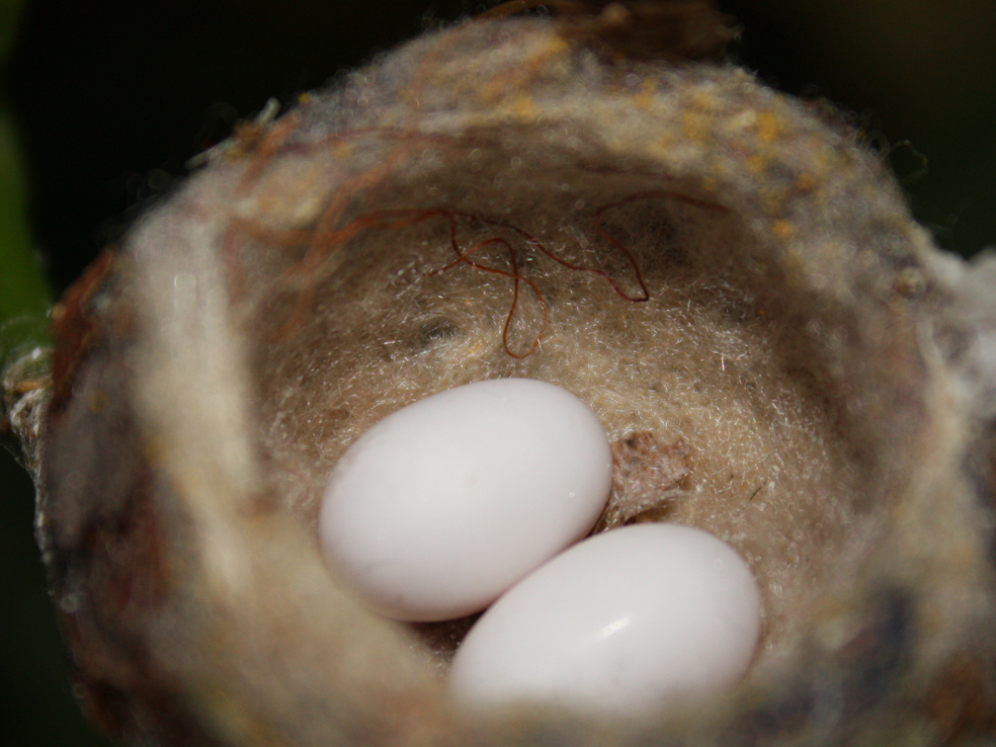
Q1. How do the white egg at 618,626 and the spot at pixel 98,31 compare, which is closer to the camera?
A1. the white egg at 618,626

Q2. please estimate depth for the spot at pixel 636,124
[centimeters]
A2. approx. 5.8 cm

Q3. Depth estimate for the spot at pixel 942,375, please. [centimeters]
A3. approx. 5.2 cm

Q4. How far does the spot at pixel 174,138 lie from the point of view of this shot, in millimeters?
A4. approx. 77 mm

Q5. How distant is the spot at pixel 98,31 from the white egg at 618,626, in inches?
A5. approx. 1.8 in

